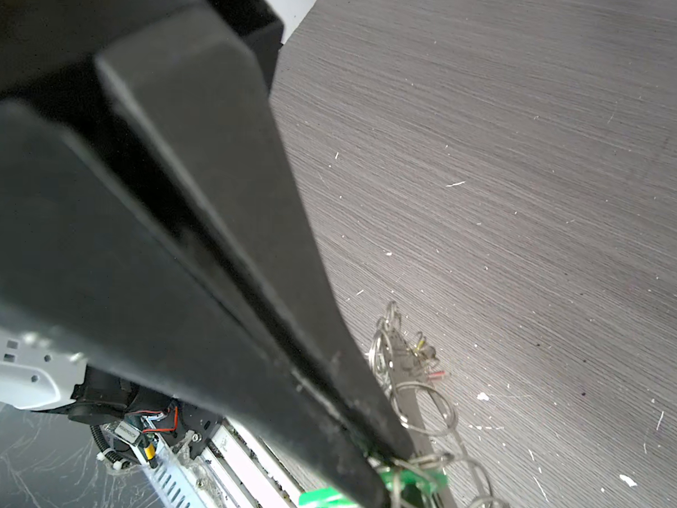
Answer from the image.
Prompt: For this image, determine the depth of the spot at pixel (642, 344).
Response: 12.2in.

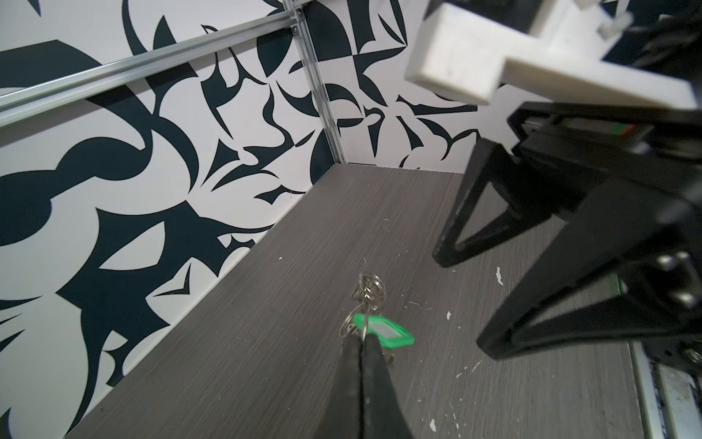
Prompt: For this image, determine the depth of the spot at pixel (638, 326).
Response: 3.7in.

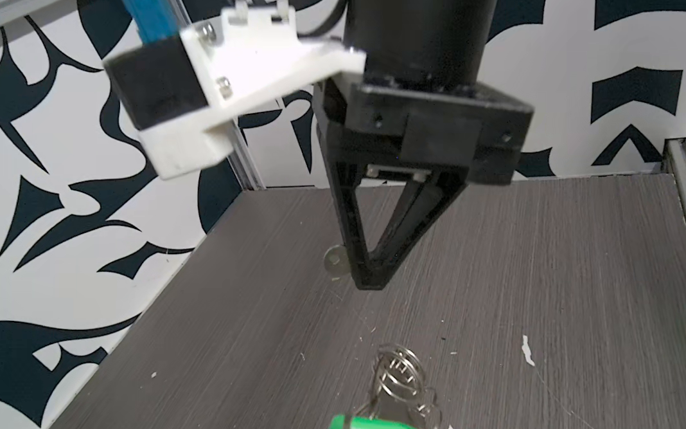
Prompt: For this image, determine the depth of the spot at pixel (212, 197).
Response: 33.9in.

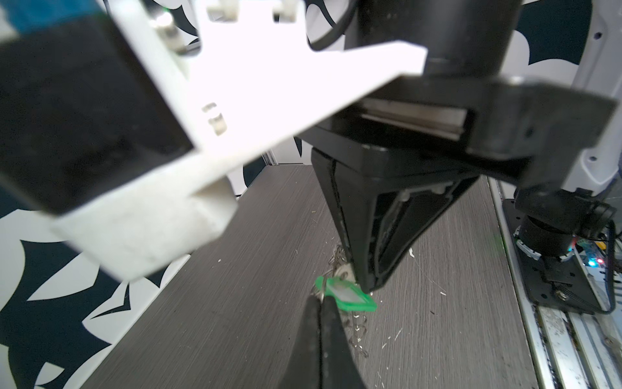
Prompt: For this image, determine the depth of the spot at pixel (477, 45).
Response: 2.5in.

